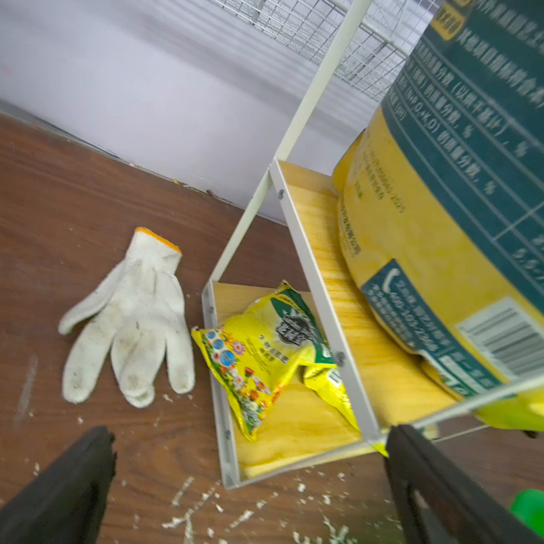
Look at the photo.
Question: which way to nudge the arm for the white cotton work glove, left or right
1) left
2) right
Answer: 1

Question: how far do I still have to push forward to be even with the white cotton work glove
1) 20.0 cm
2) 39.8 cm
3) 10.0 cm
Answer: 1

